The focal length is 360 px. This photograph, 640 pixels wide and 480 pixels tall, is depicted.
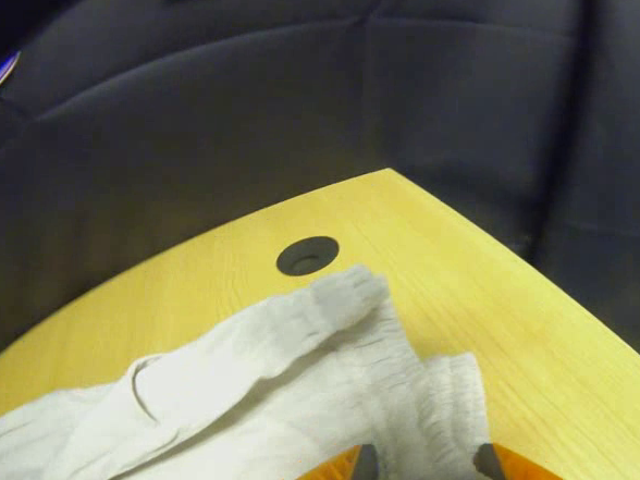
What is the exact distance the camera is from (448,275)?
0.286m

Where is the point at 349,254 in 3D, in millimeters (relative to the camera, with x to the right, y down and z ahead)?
(30, 16, 347)

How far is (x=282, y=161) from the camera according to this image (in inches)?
15.95

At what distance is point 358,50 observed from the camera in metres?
0.313

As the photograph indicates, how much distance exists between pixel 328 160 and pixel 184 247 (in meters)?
0.222

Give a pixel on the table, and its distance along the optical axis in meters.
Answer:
[620,407], 0.129 meters

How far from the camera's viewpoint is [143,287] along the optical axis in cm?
39.5

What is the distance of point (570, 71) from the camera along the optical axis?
0.371 m

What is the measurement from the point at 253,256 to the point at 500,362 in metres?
0.281

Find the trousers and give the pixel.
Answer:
[162,427]

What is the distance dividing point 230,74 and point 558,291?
1.262ft

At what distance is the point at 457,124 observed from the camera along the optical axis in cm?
41.6

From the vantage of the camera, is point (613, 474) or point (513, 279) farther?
point (513, 279)

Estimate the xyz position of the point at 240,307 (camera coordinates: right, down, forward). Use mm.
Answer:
(-77, 67, 314)

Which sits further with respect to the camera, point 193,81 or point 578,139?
point 578,139

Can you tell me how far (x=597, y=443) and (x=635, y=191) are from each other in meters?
0.419

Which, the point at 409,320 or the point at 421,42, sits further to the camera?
the point at 421,42

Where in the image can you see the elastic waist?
[433, 417]

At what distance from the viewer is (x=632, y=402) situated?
129 mm

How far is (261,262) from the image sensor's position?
14.59 inches
